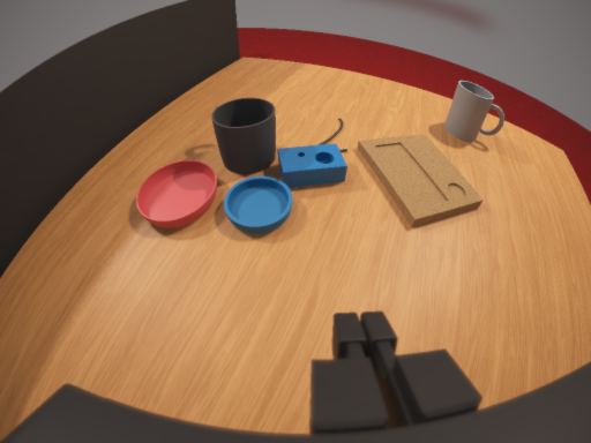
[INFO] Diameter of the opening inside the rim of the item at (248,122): 7.5 cm
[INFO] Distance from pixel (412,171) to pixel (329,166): 12.1 cm
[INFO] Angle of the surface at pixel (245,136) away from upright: 1°
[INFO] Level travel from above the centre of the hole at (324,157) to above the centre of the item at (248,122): 10.7 cm
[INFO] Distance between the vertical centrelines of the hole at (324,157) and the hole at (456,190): 18.2 cm
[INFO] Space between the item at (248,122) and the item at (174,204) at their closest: 2.2 cm
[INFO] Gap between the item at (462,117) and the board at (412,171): 8.2 cm
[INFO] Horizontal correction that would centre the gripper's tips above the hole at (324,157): 24.1 cm
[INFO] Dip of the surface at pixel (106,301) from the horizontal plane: 0°
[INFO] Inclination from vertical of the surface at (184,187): 90°
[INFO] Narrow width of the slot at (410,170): 4.7 cm
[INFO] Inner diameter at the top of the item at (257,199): 6.8 cm
